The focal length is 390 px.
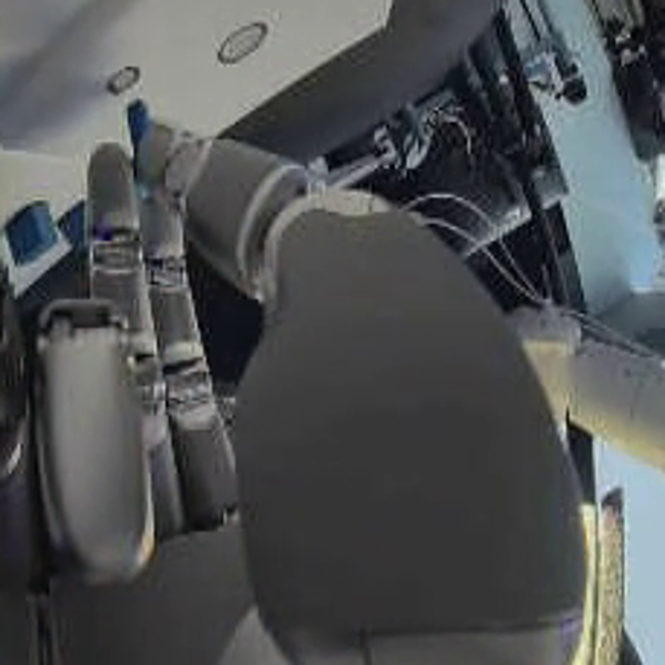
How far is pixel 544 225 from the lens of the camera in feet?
1.97

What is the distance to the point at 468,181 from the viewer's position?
1587mm

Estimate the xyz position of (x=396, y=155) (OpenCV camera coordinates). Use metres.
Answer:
(0.279, -0.580, 1.570)

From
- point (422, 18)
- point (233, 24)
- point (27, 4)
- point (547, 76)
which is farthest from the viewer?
point (547, 76)

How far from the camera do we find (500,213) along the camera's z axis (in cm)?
152.0

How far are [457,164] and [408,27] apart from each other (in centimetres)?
149.6

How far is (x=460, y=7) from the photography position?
10.52 inches

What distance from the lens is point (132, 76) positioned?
0.11 metres

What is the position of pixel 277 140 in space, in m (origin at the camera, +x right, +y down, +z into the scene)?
(-0.049, -0.146, 0.354)

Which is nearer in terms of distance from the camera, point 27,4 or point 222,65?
point 27,4

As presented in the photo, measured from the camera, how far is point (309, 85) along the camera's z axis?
257mm

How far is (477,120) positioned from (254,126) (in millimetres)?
474

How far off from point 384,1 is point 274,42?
0.07 meters

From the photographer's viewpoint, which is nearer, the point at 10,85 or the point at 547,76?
the point at 10,85

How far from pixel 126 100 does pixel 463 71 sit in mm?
606

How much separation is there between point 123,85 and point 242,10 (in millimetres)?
48

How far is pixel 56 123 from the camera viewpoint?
0.10 metres

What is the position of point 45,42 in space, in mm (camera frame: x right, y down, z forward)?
(-73, -62, 73)

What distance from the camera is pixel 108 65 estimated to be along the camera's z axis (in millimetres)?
97

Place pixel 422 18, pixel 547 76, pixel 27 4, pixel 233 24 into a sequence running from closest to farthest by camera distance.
pixel 27 4, pixel 233 24, pixel 422 18, pixel 547 76

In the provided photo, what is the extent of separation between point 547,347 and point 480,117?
31.6 centimetres

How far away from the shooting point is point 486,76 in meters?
0.52
